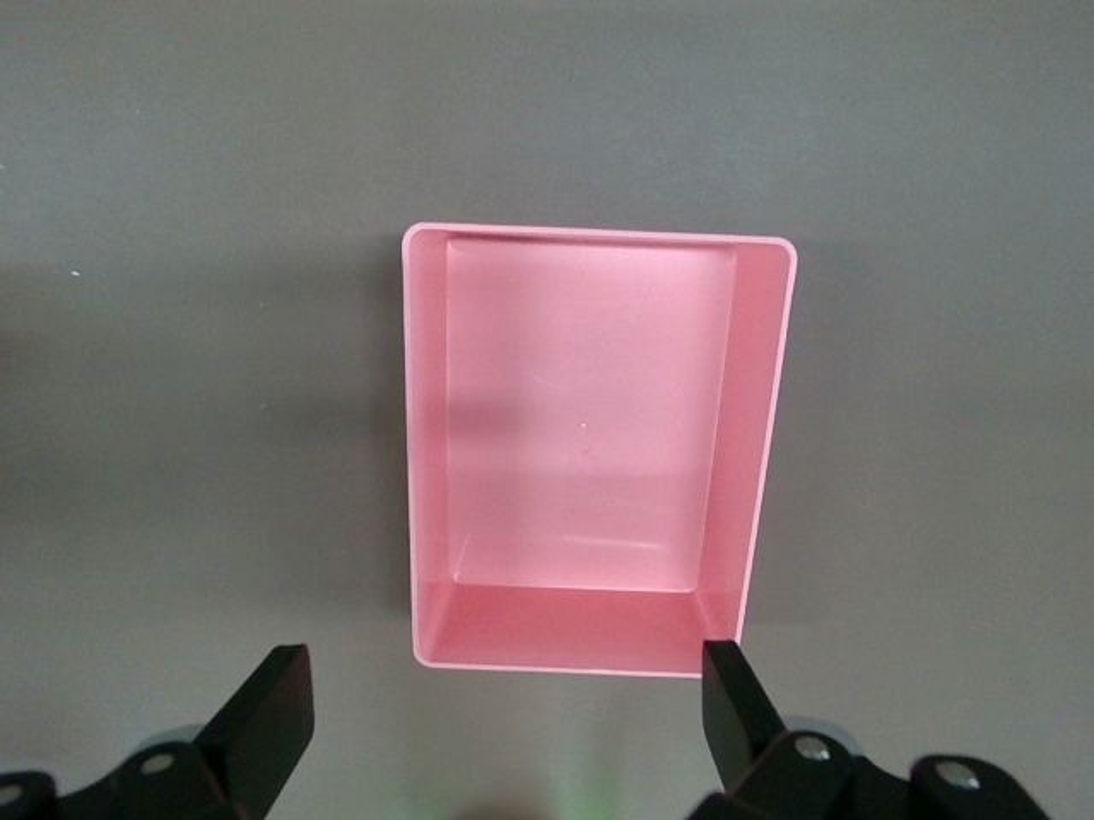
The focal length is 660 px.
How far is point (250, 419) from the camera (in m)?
0.54
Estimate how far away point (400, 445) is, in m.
0.55
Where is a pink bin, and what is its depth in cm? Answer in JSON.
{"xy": [594, 368], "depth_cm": 52.3}
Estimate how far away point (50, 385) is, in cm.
53.4
